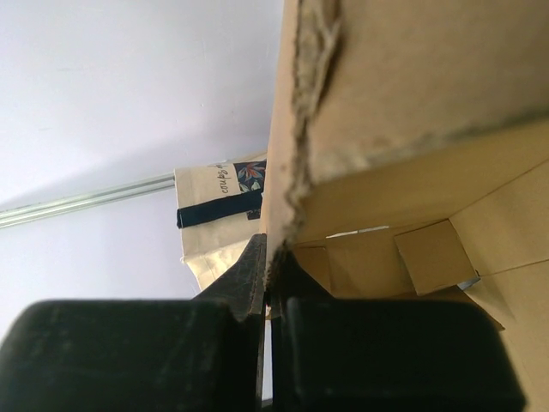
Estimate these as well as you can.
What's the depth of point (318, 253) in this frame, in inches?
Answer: approx. 11 inches
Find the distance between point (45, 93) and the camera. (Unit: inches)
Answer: approx. 22 inches
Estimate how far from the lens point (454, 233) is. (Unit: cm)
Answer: approx. 29 centimetres
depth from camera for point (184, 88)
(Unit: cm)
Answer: approx. 64 centimetres
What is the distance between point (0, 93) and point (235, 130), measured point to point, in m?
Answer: approx. 0.44 metres
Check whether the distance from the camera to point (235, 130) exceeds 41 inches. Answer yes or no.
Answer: no
